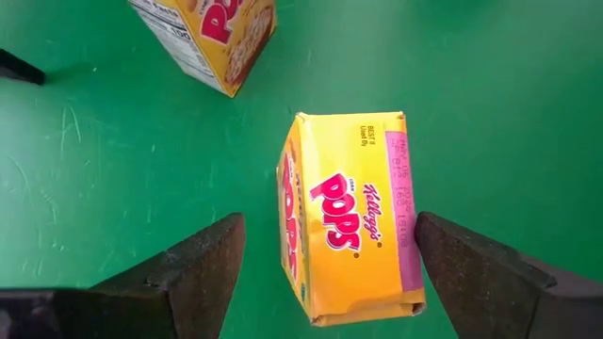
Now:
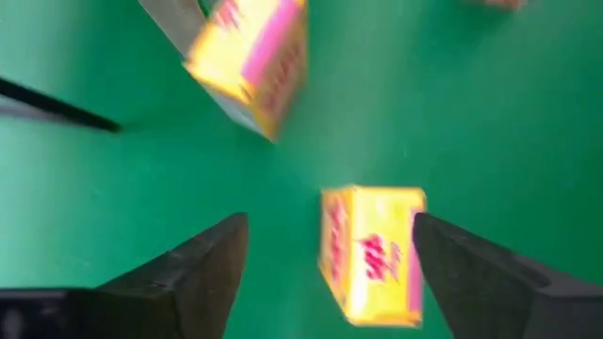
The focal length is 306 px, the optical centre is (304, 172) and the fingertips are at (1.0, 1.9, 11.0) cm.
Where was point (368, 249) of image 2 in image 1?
[329, 201]
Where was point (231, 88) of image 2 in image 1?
out of view
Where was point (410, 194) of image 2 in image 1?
[384, 113]
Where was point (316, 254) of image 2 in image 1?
[279, 250]
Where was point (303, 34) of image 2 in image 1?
out of view
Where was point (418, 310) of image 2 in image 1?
[419, 289]
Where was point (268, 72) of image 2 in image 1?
out of view
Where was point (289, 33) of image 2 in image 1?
out of view
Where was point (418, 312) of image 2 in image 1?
[419, 291]
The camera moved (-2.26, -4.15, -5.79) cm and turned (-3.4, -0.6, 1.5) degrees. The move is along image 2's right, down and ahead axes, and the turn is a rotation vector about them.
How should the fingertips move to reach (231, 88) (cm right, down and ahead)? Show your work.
In image 1: out of view, so can't triangulate
Depth ≈ 16.6 cm
Right of the camera = (x - centre x) × depth / focal length = (231 - 304) × 16.6 / 306 = -4.0 cm
Down from the camera = (y - centre y) × depth / focal length = (88 - 172) × 16.6 / 306 = -4.6 cm
Offset = (right, down, depth) - fingertips = (-4.0, -4.6, 16.6) - (1.0, 1.9, 11.0) = (-5.0, -6.5, 5.6) cm
Between the fingers? no
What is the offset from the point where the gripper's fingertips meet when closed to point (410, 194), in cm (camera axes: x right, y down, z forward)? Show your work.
In image 1: (384, 113)
Lens distortion: small
Corrected for the turn = (384, 113) rotated by (3.4, 0.6, -1.5) degrees = (387, 92)
Shift in y = 92 - 194 = -102 px
Pixels from centre = 92 - 172 = -80 px
Depth = (focal length × move down - pixels from centre × move ahead) / shift = (306 × (-4.15) - (-80) × (-5.79)) / (-102) = (-1269.9 - 463.2) / (-102) = -1733.1 / (-102) = 17.0 cm
Right of the camera = (x - centre x) × depth / focal length = (410 - 304) × 17.0 / 306 = 5.9 cm
Down from the camera = (y - centre y) × depth / focal length = (194 - 172) × 17.0 / 306 = 1.2 cm
Offset = (right, down, depth) - fingertips = (5.9, 1.2, 17.0) - (1.0, 1.9, 11.0) = (4.9, -0.7, 6.0) cm
Between the fingers? no
